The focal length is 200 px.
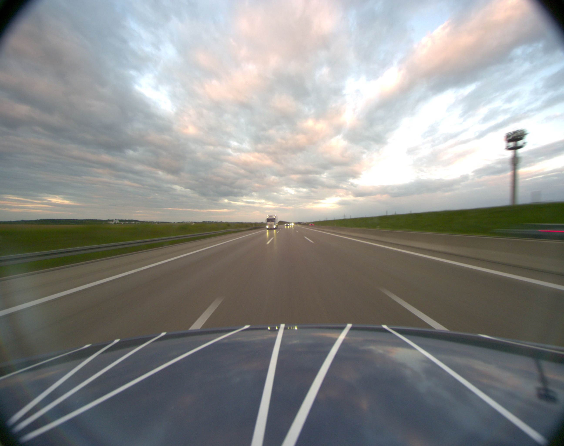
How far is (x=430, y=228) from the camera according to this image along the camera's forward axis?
38.7 meters

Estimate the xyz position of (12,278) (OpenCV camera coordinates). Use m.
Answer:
(-8.82, 1.73, 6.46)

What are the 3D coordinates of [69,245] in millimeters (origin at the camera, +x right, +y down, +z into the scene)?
(-11556, 1081, 10705)

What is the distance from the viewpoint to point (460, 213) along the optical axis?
37.0m

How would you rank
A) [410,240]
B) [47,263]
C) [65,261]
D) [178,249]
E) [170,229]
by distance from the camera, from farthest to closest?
1. [170,229]
2. [178,249]
3. [410,240]
4. [65,261]
5. [47,263]

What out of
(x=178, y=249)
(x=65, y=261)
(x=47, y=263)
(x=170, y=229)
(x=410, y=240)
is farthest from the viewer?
(x=170, y=229)

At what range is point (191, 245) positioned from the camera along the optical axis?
15974 mm

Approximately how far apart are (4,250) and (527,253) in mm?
18826

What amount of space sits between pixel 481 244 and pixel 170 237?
20319mm

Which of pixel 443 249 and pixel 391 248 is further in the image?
pixel 391 248

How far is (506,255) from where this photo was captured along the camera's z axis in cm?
627

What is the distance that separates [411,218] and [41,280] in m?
59.9

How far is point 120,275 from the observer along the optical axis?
700 centimetres

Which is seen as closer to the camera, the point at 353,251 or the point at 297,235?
the point at 353,251

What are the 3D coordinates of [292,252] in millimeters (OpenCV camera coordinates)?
(553, 1518, 11026)

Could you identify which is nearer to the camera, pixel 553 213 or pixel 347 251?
pixel 347 251

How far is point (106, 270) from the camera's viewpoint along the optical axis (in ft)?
25.8

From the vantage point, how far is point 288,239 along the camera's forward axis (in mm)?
20024

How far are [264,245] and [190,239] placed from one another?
27.7 feet

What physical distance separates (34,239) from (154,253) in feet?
16.1

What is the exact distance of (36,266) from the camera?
741 centimetres

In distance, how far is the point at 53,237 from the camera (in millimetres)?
10483

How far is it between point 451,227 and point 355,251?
34.6m
